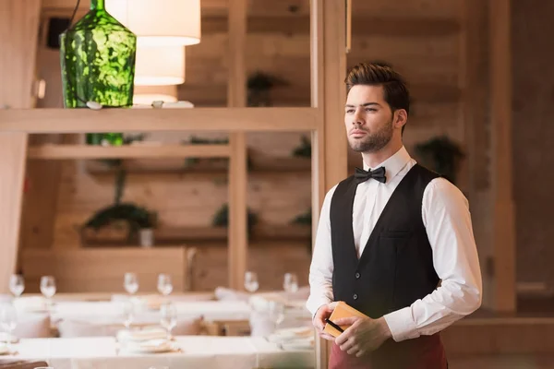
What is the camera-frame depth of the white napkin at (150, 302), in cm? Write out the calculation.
Edge pixels: (133, 301), (167, 301)
Real span across the line of sight: about 22.1 cm
Span in pixels = 167 - 133 = 34 px
Focal length: about 910 px
Depth = focal length * real span / span in pixels = 910 * 22.1 / 34 = 591.5 cm
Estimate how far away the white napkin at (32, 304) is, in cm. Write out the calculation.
Edge pixels: (13, 303), (46, 303)
Real span across the line of sight: about 21.3 cm
Span in pixels = 46 - 13 = 33 px
Depth = focal length * real span / span in pixels = 910 * 21.3 / 33 = 587.4 cm
